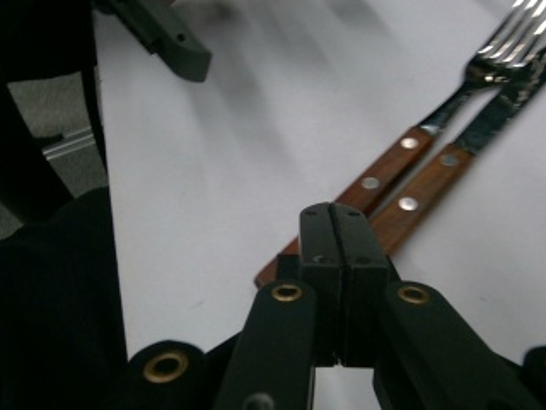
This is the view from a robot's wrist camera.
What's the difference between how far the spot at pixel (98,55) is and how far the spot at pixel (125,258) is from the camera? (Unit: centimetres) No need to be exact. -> 9 centimeters.
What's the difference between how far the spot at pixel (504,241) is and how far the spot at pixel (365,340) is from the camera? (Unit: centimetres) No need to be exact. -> 6 centimeters.
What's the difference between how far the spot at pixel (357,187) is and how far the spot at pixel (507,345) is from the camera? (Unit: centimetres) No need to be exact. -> 3 centimeters.
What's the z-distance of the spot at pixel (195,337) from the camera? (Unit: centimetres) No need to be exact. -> 14 centimeters.
